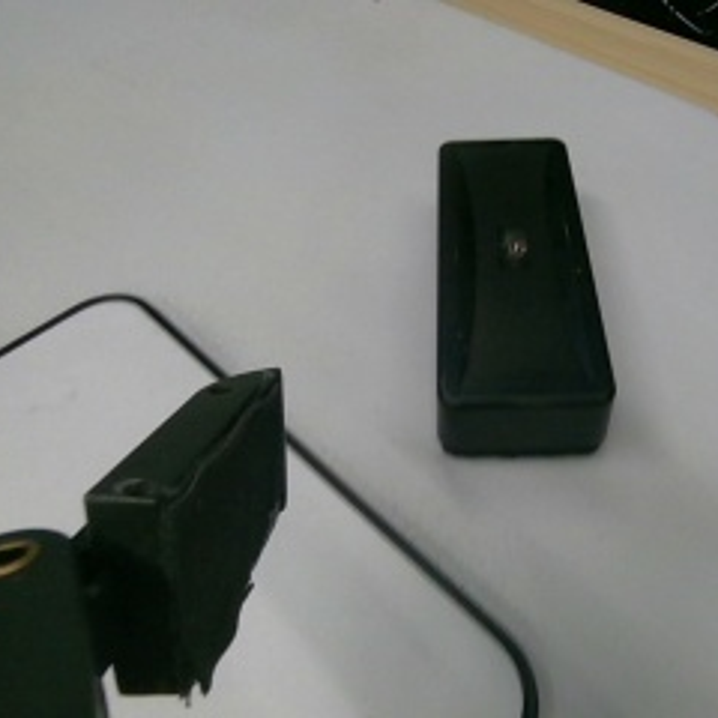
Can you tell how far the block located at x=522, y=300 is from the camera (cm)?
Approx. 20.1cm

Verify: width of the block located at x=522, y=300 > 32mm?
Yes

